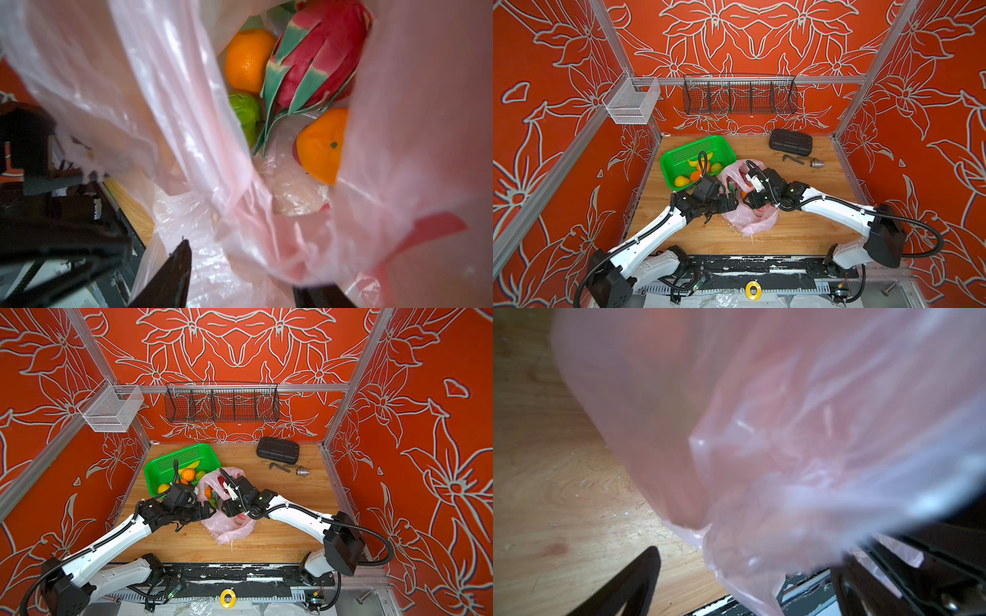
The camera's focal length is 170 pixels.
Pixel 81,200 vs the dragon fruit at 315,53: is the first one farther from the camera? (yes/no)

yes

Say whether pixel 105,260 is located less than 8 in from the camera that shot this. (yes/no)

yes

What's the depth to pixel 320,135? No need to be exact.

7 in

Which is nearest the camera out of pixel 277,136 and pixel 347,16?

pixel 347,16

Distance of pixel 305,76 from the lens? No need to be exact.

6 in

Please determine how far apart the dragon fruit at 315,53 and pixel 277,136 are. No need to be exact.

4 in

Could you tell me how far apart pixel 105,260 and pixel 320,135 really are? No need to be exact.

7 in

